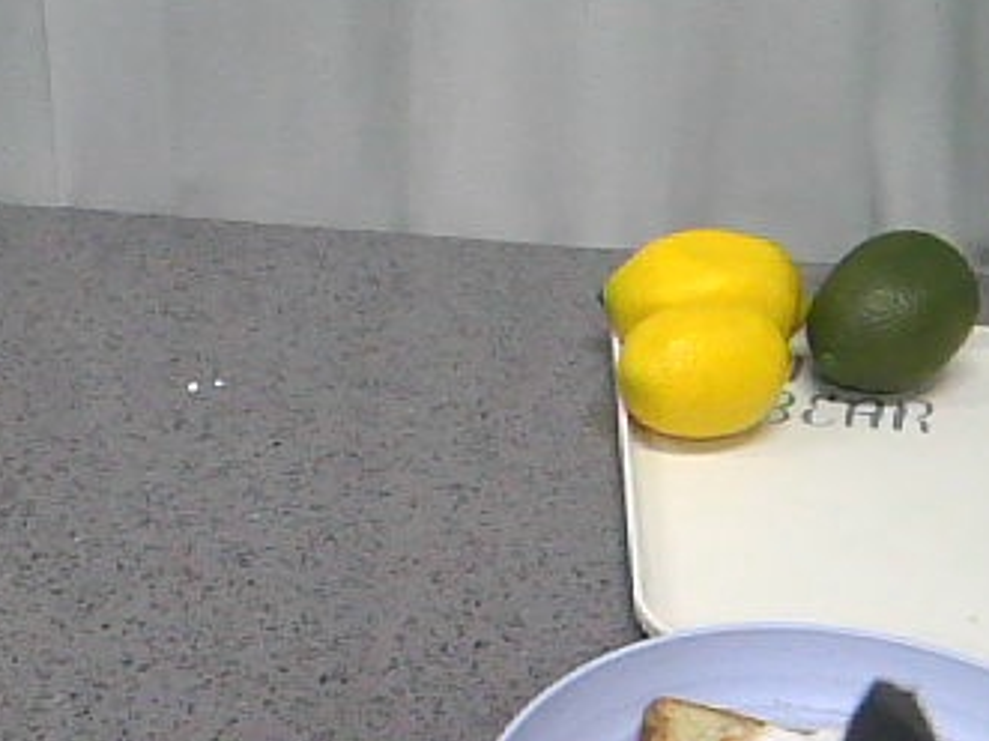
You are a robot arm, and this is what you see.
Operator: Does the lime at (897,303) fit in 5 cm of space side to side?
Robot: no
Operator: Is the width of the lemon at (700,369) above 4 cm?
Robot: yes
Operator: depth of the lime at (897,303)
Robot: Maybe 62.8 cm.
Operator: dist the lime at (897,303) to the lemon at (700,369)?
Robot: ~10.3 cm
